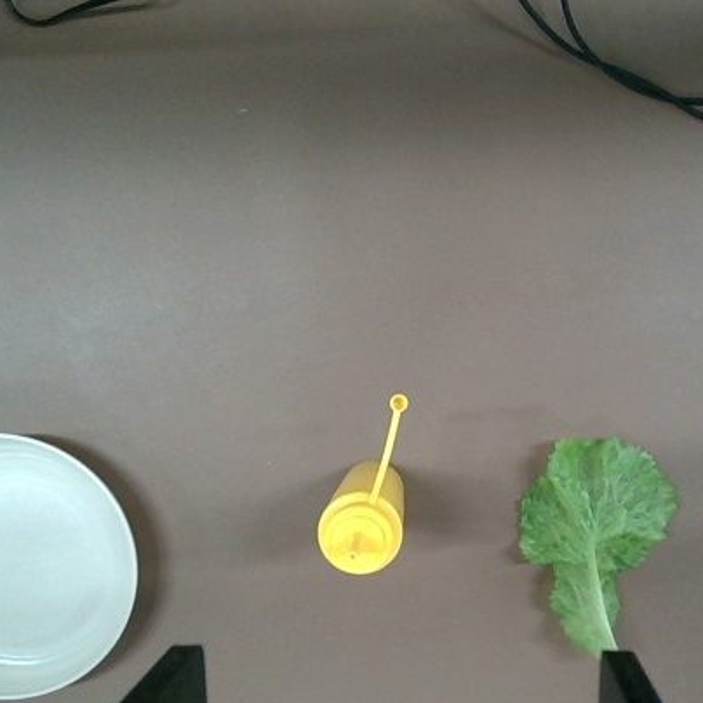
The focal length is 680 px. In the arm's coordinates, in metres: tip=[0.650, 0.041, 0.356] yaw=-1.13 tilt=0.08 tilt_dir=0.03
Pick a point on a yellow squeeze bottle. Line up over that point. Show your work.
Yellow squeeze bottle: at (362, 521)
Going straight down, the gripper lands at: (421, 477)
Error right in the picture ≈ -0.031 m
Error up in the picture ≈ -0.004 m
Picture right, in the arm's axes = (cos(yaw), sin(yaw)) = (cos(-1.13), sin(-1.13)) = (0.427, -0.904)
Picture up, in the arm's axes = (-sin(yaw), cos(yaw)) = (0.904, 0.427)
Move = error right × picture right + error up × picture up = -0.031 × (0.427, -0.904) + (-0.004) × (0.904, 0.427) = (-0.017, 0.026) m
Goal = tip + move = (0.650, 0.041) + (-0.017, 0.026) = (0.633, 0.067) m
Distance to move = √((-0.017)² + 0.026²) = 0.031 m
Lined up before the move (within 0.02 m)? 0.031 ≥ 0.02, so no
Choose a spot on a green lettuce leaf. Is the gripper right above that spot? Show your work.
Green lettuce leaf: at (601, 505)
Going straight down, the gripper lands at: (421, 477)
Error right in the picture ≈ 0.136 m
Error up in the picture ≈ -0.022 m
Picture right, in the arm's axes = (cos(yaw), sin(yaw)) = (cos(-1.13), sin(-1.13)) = (0.427, -0.904)
Picture up, in the arm's axes = (-sin(yaw), cos(yaw)) = (0.904, 0.427)
Move = error right × picture right + error up × picture up = 0.136 × (0.427, -0.904) + (-0.022) × (0.904, 0.427) = (0.038, -0.132) m
Goal = tip + move = (0.650, 0.041) + (0.038, -0.132) = (0.688, -0.091) m
Distance to move = √(0.038² + (-0.132)²) = 0.137 m
Lined up (within 0.02 m)? 0.137 ≥ 0.02, so no
